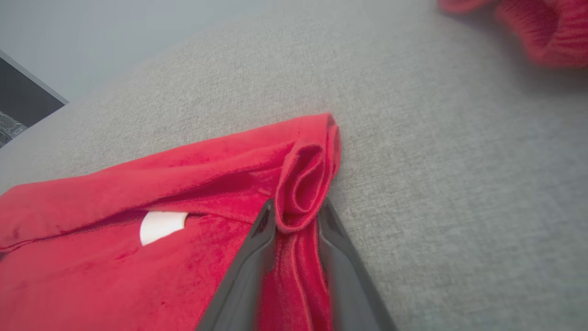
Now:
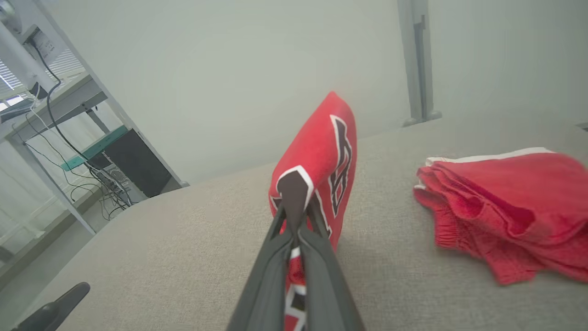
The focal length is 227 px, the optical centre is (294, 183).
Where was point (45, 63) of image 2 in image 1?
out of view
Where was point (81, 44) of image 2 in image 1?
out of view
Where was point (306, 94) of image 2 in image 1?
out of view
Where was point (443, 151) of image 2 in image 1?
out of view
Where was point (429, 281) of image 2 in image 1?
[520, 152]
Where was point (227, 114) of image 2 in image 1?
out of view
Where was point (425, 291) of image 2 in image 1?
[517, 175]
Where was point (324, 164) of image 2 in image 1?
moved
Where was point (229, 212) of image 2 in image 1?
[105, 117]
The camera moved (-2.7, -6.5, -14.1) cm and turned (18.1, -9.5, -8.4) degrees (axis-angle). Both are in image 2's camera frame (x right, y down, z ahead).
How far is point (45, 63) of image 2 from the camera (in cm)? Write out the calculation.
In image 1: out of view, so can't triangulate
Estimated depth ≈ 78.8 cm
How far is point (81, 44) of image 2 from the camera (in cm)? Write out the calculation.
In image 1: out of view, so can't triangulate
Estimated depth ≈ 63.0 cm
